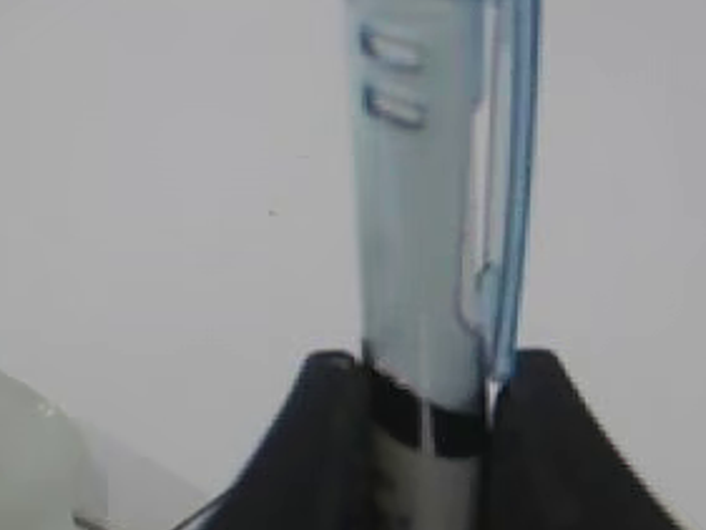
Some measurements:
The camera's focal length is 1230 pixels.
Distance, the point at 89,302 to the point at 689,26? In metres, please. The distance of the point at 89,302 from the point at 689,26 is about 0.391 metres.
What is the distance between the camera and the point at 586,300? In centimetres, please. The point at 586,300 lies at roughly 46.6 centimetres from the camera.
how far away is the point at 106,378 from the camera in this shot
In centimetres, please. The camera is separated from the point at 106,378 by 41.8 centimetres.
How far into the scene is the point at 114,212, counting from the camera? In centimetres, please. The camera sees the point at 114,212 at a depth of 49.5 centimetres.
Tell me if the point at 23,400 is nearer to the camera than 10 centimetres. No.
